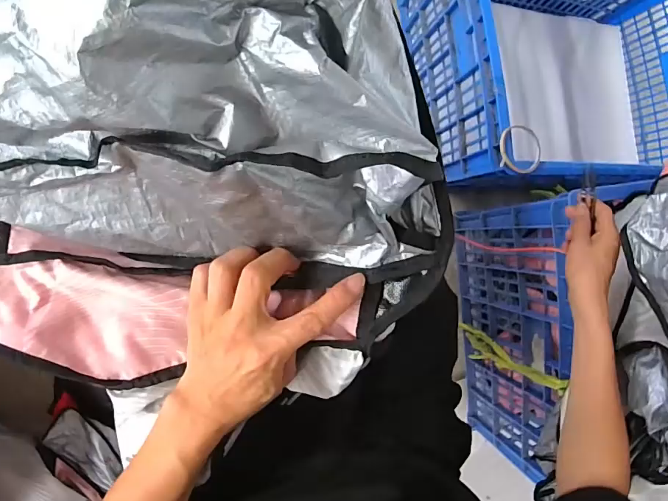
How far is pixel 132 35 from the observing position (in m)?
0.174

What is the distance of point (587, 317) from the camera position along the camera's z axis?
0.446m

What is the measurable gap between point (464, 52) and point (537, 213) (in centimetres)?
36.8

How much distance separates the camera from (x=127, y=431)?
0.378 metres

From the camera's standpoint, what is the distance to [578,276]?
46.8 centimetres

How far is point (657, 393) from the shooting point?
45.3 cm

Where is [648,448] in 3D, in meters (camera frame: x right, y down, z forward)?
(0.490, 0.314, 0.525)

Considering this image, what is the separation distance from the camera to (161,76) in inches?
8.00

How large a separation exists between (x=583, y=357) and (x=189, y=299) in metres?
0.414

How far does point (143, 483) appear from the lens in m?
0.310

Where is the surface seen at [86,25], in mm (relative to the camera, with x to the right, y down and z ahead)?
(-111, -100, 162)

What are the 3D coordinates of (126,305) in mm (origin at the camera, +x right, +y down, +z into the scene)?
(-180, 50, 363)

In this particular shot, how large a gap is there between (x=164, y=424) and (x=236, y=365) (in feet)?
0.295

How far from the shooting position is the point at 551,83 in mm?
1180

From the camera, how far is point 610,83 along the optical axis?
3.889 ft
